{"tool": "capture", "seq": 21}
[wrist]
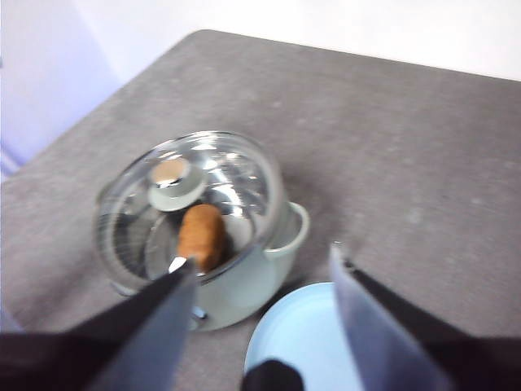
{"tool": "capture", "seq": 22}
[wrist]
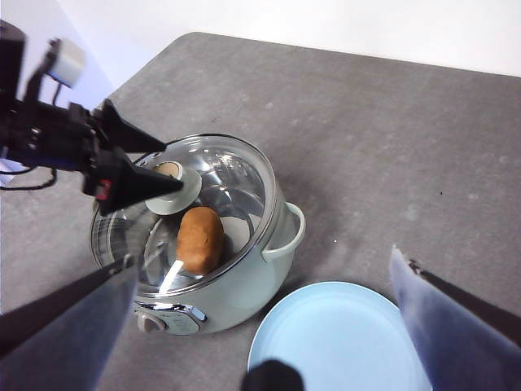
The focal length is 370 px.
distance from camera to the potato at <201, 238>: 18 inches
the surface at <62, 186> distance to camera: 29 inches
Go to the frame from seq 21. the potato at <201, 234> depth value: 18 inches
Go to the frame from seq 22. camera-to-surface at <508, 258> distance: 18 inches
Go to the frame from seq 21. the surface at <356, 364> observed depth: 4 inches
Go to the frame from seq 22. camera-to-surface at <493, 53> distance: 25 inches
